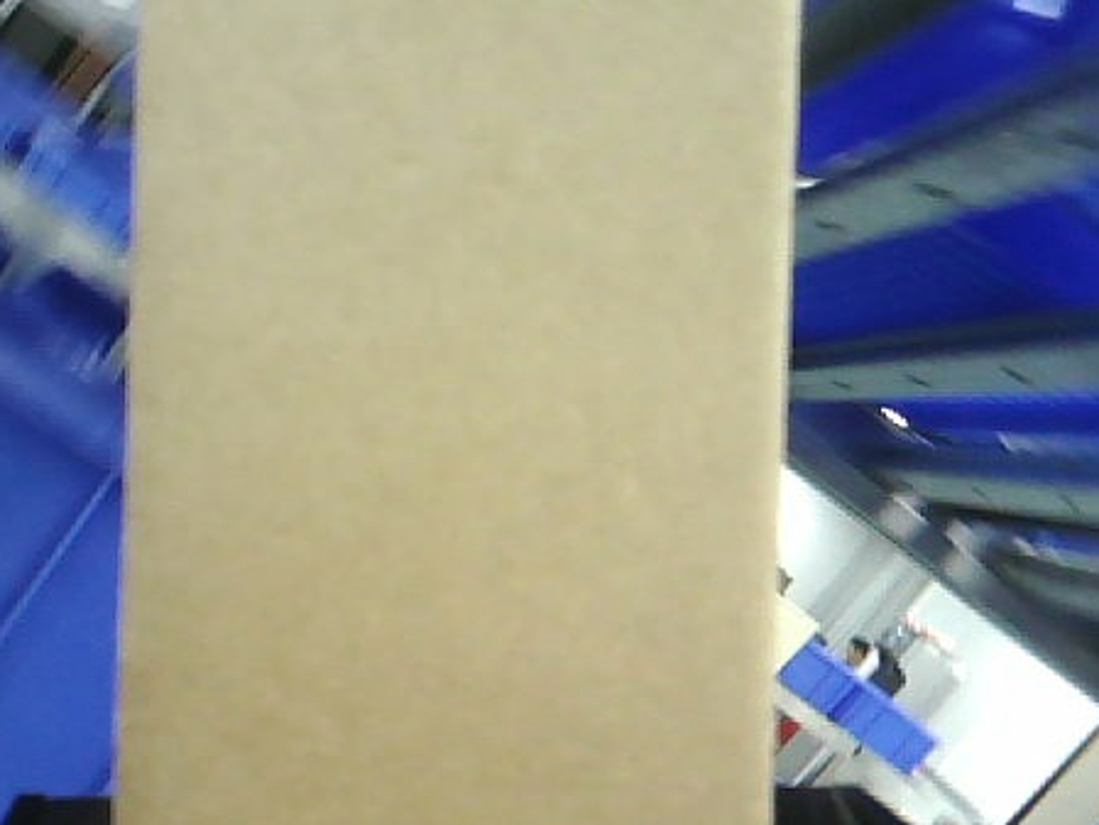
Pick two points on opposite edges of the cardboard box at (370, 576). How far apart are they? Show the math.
Physical size ≈ 4.7 cm
Edge pixels: (123, 569), (774, 590)
Apparent size = √((774 - 123)² + (590 - 569)²) = 651 px
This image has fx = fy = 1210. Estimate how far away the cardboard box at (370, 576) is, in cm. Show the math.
Depth = focal length × physical size / apparent size = 1210 × 4.7 / 651 = 8.7 cm
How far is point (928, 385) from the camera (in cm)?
74.7
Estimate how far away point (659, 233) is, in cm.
8.6
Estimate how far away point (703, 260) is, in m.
0.086
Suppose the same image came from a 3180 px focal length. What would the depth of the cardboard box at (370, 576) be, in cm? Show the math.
Depth = focal length × physical size / apparent size = 3180 × 4.7 / 651 = 23.0 cm
